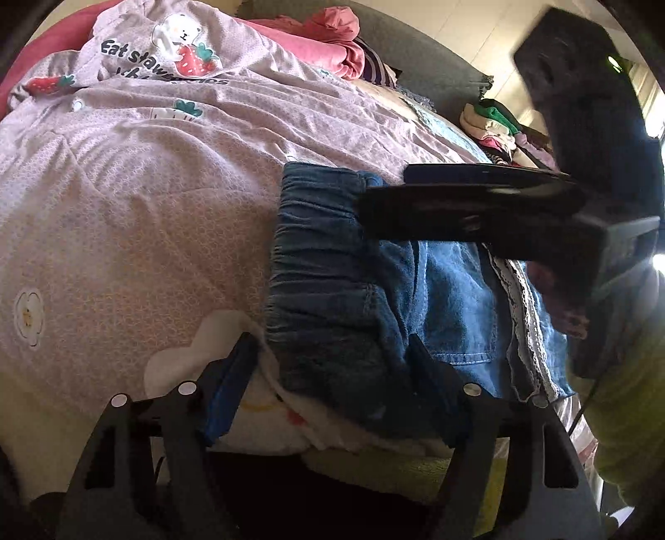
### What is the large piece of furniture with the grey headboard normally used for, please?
Sleeping or resting

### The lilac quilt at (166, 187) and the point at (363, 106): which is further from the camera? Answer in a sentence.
The point at (363, 106) is farther.

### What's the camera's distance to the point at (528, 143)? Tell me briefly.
Roughly 1317 mm.

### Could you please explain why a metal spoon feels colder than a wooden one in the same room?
Metal conducts heat away from your hand faster than wood does.

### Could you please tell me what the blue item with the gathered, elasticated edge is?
A denim garment

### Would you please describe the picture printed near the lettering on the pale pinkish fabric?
It shows a white cartoon animal with a red strawberry.

